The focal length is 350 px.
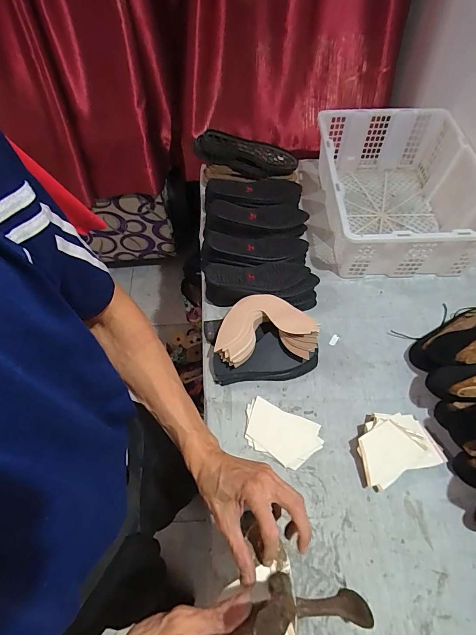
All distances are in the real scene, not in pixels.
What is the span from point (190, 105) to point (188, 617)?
1.283 meters

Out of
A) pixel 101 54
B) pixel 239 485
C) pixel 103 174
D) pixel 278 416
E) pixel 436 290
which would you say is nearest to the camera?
pixel 239 485

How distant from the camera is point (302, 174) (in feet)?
3.436

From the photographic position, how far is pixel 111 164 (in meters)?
1.248

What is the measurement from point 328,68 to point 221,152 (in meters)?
0.460

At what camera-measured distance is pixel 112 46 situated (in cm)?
101.8

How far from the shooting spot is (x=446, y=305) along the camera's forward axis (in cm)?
79.7

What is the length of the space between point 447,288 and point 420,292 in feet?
0.212

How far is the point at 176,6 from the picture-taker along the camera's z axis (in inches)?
40.14

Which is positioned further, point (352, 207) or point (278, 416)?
point (352, 207)

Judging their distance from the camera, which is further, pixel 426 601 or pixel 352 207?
pixel 352 207

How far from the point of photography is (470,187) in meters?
0.813

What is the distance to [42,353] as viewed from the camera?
9.83 inches

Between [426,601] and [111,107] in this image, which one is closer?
[426,601]

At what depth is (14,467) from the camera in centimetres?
22.0

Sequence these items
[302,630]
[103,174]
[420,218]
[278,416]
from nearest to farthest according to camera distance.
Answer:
[302,630]
[278,416]
[420,218]
[103,174]

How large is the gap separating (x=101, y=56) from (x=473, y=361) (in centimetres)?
125.4

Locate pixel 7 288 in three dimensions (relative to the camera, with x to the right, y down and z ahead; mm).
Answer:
(-148, -19, 224)

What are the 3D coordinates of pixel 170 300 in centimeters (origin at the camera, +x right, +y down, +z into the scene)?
(-34.4, -8.8, 178.2)

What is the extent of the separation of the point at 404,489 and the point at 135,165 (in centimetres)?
122.8

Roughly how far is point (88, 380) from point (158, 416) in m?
0.148

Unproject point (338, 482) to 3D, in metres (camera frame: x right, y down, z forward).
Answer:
(0.173, 0.284, 0.615)

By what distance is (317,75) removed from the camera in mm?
1118
